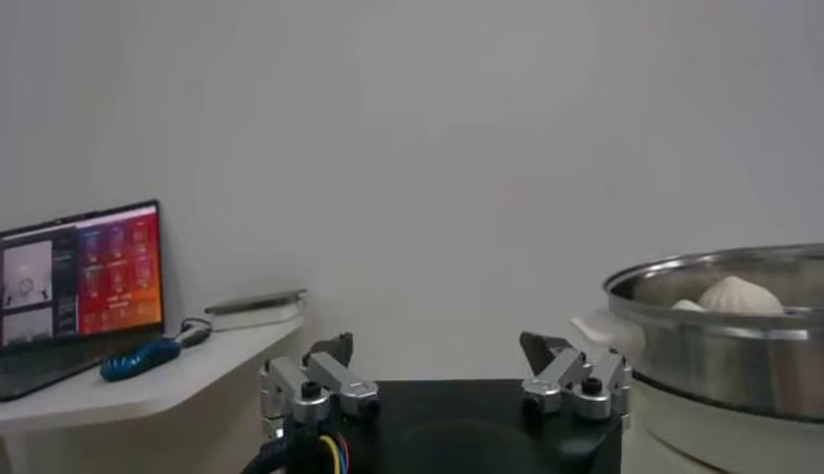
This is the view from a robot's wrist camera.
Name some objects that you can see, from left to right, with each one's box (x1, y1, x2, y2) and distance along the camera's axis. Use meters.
1. laptop: [0, 201, 164, 401], 0.744 m
2. white electric cooker: [573, 243, 824, 474], 0.308 m
3. stainless steel steamer pot: [577, 245, 824, 422], 0.281 m

